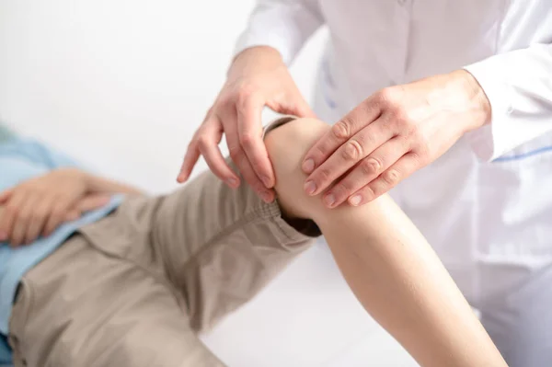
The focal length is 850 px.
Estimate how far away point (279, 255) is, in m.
0.97
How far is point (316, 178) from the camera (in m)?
0.82
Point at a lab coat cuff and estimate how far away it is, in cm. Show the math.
Pixel: (500, 108)
Edge pixels: (491, 58), (494, 158)
Size in the image = √((494 - 491)² + (158 - 58)²) = 100 px
True size ≈ 10.0 cm
Depth = focal length × true size / size in the image = 850 × 10.0 / 100 = 85.0 cm
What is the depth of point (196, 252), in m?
1.00
